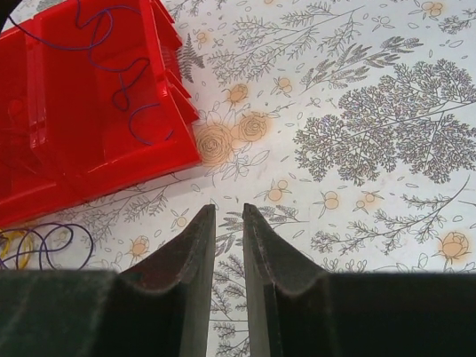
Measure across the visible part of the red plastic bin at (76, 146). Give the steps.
True span ≈ 15.5 cm
Edges: (37, 41), (90, 199)
Span in the image = √((90 − 37)² + (199 − 41)²) = 167 px
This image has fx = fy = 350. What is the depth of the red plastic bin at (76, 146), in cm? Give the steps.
Depth = focal length × true span ÷ span in the image = 350 × 15.5 ÷ 167 = 32.5 cm
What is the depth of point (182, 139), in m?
0.288
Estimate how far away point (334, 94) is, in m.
0.310
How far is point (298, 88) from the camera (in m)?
0.321
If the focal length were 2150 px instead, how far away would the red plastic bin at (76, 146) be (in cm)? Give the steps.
Depth = focal length × true span ÷ span in the image = 2150 × 15.5 ÷ 167 = 199.6 cm
